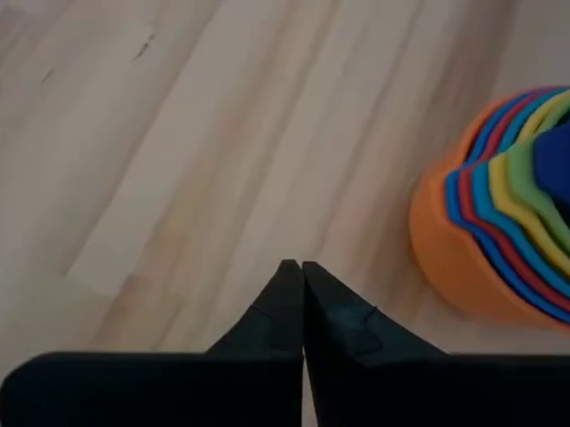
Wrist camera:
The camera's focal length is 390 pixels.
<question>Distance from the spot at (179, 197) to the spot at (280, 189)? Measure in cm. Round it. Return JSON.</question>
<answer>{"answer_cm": 4}</answer>
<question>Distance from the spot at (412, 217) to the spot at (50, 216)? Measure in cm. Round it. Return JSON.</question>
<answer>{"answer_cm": 15}</answer>
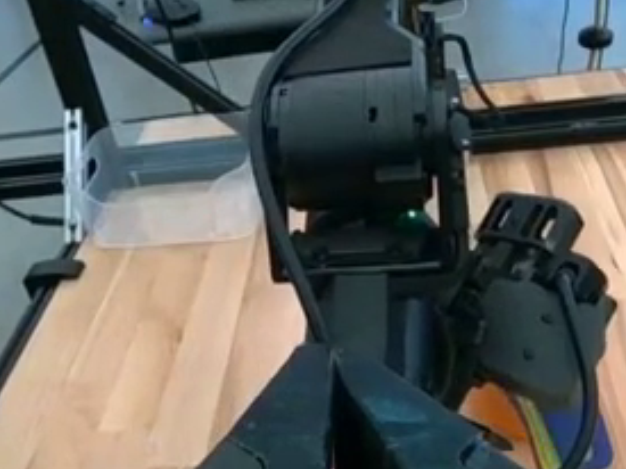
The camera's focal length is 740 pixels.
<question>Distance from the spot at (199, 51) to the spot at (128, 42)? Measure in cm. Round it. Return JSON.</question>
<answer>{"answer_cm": 38}</answer>
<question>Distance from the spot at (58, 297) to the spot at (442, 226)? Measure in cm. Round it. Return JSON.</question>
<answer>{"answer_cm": 51}</answer>
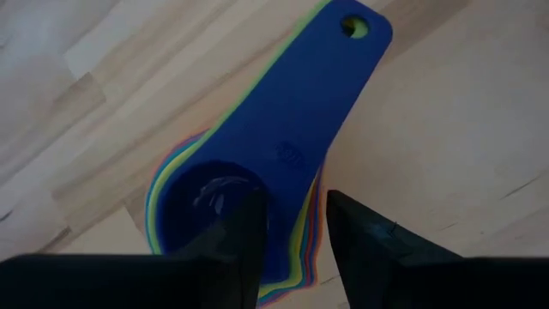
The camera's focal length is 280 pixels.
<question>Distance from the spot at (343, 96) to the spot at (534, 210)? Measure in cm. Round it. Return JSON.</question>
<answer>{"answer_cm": 13}</answer>
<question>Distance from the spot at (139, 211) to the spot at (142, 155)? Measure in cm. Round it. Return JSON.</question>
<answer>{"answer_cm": 4}</answer>
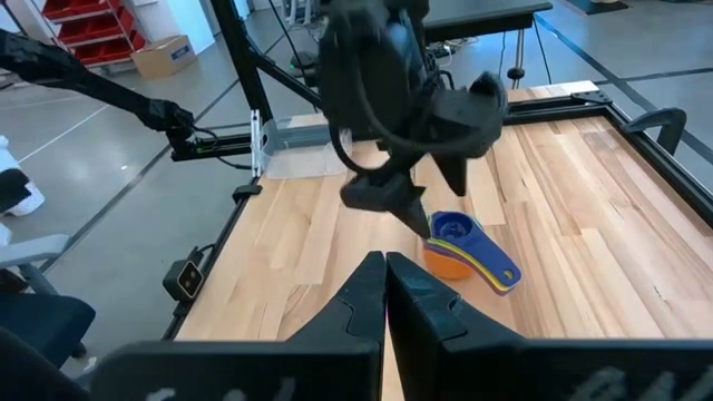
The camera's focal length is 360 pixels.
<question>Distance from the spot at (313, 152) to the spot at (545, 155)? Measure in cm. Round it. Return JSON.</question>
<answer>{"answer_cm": 48}</answer>
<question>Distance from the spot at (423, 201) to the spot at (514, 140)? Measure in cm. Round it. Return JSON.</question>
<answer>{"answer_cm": 26}</answer>
